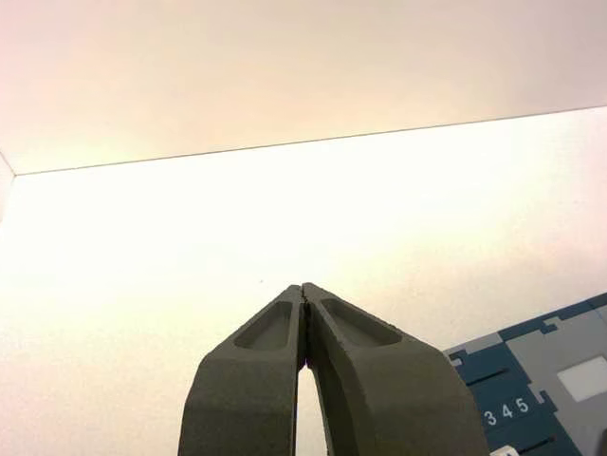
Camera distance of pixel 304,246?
About 53.4 cm from the camera.
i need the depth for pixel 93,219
Close to 54.5 cm.
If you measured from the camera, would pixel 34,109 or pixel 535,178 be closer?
Pixel 34,109 is closer to the camera.
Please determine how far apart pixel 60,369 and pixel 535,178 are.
Approximately 67.4 cm.
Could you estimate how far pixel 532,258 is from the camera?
53.8 cm or so.
